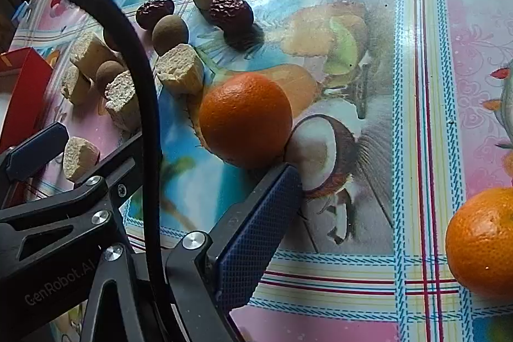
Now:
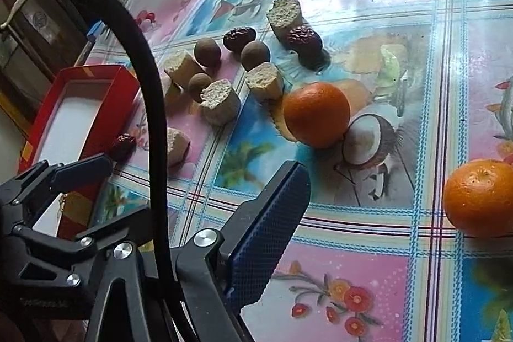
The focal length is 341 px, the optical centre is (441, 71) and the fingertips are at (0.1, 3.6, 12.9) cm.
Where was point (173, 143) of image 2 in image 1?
[79, 158]
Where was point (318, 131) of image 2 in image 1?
[246, 145]
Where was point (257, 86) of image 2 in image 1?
[169, 78]
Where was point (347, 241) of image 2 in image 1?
[307, 303]
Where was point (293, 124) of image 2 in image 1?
[212, 138]
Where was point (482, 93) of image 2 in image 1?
[474, 84]
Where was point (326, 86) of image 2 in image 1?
[256, 79]
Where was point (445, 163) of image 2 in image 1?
[433, 187]
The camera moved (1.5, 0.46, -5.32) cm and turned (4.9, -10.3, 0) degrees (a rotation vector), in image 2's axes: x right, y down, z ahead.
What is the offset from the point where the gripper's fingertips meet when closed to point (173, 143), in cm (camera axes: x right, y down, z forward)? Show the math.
In image 1: (79, 158)
Lens distortion: too large to triangulate
Estimated depth ≈ 17.1 cm
Right of the camera ≈ -17.8 cm
Down from the camera ≈ 4.8 cm
Offset = (right, down, depth) - fingertips = (-17.8, 4.8, 17.1) - (0.1, 3.6, 12.9) = (-17.9, 1.2, 4.2) cm
Between the fingers? no
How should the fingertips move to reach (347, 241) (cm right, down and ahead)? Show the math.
In image 1: (307, 303)
Lens distortion: too large to triangulate
Estimated depth ≈ 13.9 cm
Right of the camera ≈ -4.4 cm
Down from the camera ≈ 7.9 cm
Offset = (right, down, depth) - fingertips = (-4.4, 7.9, 13.9) - (0.1, 3.6, 12.9) = (-4.5, 4.3, 1.0) cm
Between the fingers? no
